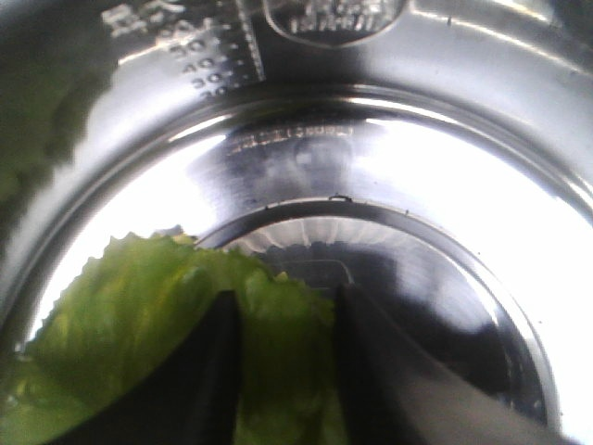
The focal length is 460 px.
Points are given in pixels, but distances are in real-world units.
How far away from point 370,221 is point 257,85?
0.05 meters

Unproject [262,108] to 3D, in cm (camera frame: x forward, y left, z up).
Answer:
(13.5, 0.7, 2.8)

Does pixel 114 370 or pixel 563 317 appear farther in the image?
pixel 563 317

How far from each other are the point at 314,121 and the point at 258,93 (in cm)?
2.0

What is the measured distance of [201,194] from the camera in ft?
0.47

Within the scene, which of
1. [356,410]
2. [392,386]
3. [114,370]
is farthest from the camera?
[114,370]

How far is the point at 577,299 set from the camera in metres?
0.14

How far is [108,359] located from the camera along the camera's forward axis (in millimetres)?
115

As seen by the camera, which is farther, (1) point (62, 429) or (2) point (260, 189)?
(2) point (260, 189)

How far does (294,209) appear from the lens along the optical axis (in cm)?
14.4

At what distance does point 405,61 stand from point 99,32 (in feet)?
0.24

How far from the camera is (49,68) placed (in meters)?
0.10

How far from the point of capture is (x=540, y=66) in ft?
0.34

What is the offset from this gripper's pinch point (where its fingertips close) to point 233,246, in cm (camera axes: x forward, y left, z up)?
(2.3, 1.6, 1.7)

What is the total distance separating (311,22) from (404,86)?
33 mm

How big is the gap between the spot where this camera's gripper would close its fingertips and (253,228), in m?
0.03

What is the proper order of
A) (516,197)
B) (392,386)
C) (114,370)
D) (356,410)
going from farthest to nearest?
1. (516,197)
2. (114,370)
3. (356,410)
4. (392,386)

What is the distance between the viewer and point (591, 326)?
13.5 cm

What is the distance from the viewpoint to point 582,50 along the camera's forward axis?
97 millimetres

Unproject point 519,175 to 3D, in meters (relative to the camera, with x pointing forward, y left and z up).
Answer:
(0.134, -0.068, 0.008)

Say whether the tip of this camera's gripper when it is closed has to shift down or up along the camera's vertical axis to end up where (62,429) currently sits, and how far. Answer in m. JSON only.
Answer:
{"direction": "down", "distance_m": 0.027}

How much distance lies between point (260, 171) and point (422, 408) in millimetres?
90

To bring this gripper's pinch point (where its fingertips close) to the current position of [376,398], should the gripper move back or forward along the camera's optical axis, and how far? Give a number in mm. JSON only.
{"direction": "back", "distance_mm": 45}

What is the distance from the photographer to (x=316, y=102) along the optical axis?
134mm

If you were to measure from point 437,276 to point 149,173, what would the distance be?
0.09 metres

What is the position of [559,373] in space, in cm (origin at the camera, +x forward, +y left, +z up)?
(13.7, -8.1, -5.0)

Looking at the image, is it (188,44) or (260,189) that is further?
(260,189)
